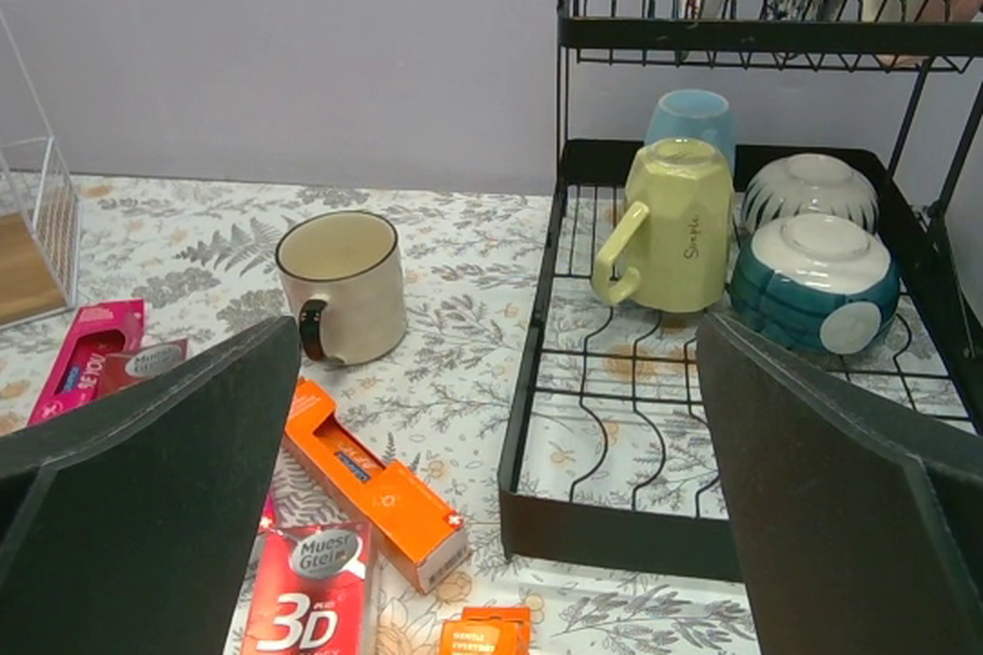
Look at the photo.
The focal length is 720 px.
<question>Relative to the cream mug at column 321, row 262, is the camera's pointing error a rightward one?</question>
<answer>Yes</answer>
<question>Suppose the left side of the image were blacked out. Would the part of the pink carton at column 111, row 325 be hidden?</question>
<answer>Yes</answer>
